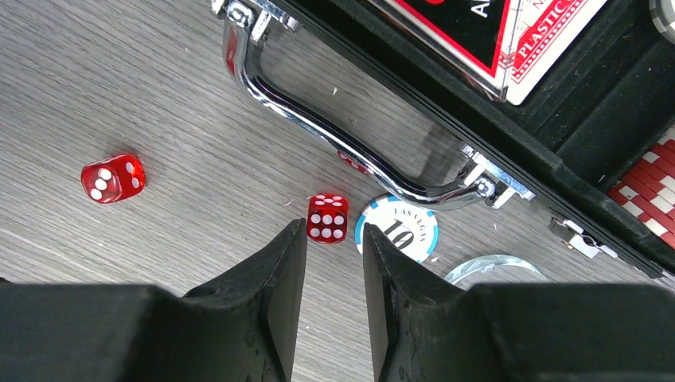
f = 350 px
The gap between the jaw tips and the red die @ 113,177 is about ten centimetres.
With respect to the fingers, the silver handle @ 467,190 is located on the right.
The z-distance from the camera to the silver handle @ 467,190 is thirteen centimetres.
